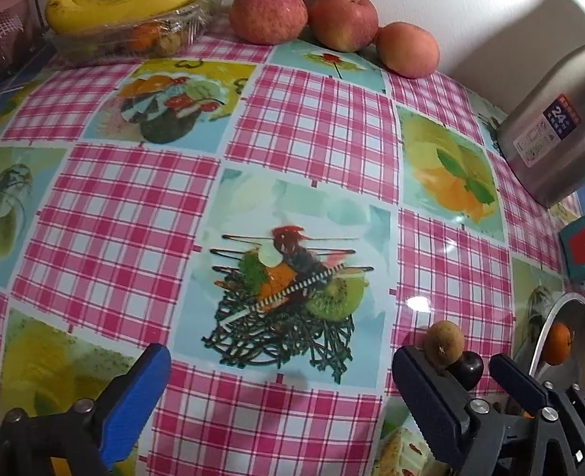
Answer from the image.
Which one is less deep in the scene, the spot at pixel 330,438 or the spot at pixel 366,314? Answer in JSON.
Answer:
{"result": "spot at pixel 330,438"}
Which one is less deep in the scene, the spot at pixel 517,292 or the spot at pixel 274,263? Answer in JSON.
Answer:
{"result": "spot at pixel 274,263"}
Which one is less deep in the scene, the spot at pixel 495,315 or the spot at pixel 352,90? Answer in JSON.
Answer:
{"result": "spot at pixel 495,315"}
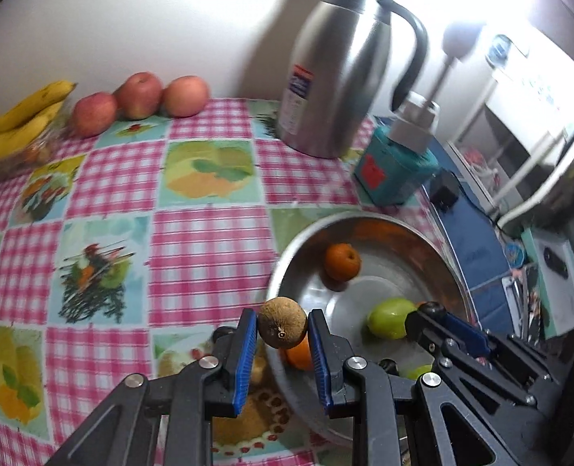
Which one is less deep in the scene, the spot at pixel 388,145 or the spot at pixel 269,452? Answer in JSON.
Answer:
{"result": "spot at pixel 269,452"}
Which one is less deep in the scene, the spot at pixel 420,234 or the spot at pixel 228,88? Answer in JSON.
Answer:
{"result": "spot at pixel 420,234"}
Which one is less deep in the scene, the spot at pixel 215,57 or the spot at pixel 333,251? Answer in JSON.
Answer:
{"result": "spot at pixel 333,251"}
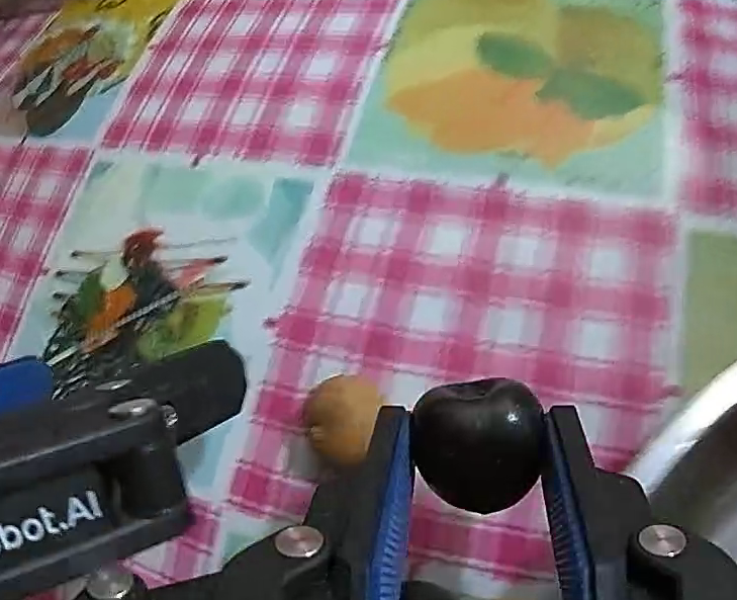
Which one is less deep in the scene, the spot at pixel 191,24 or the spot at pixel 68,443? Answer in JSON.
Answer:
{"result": "spot at pixel 68,443"}
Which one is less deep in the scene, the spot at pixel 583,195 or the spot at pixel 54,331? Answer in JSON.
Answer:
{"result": "spot at pixel 583,195"}
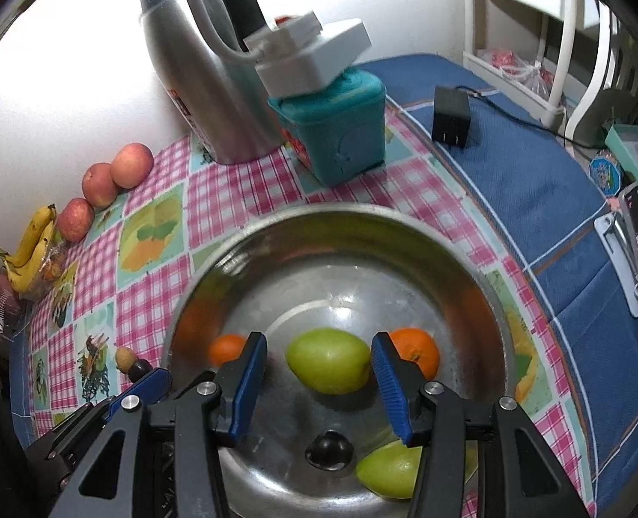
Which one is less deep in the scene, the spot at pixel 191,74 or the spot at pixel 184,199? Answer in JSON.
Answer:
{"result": "spot at pixel 191,74"}
